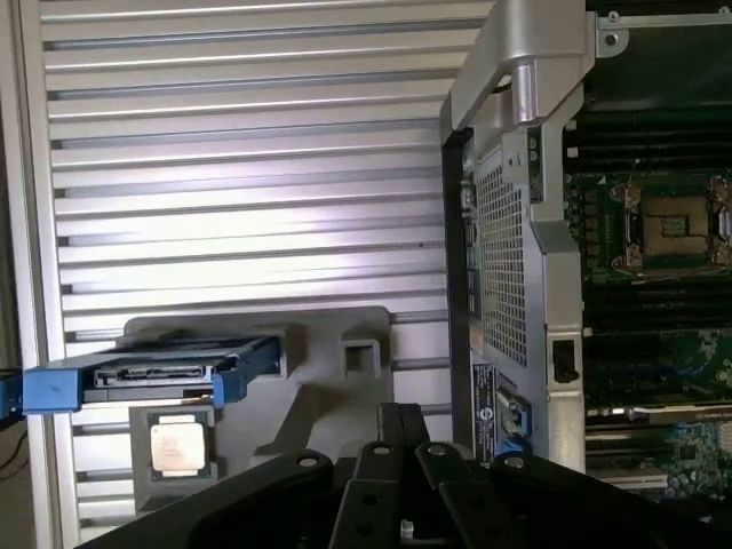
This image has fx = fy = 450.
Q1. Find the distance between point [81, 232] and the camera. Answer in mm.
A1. Approx. 370 mm

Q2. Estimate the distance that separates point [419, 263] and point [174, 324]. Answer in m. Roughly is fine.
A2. Approx. 0.21 m

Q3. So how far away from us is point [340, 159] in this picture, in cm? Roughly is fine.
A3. Approx. 37 cm

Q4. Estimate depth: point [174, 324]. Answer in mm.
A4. Approx. 368 mm

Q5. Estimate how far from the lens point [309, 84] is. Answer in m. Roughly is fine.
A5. Approx. 0.36 m

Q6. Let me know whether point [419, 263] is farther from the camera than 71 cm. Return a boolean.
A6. False

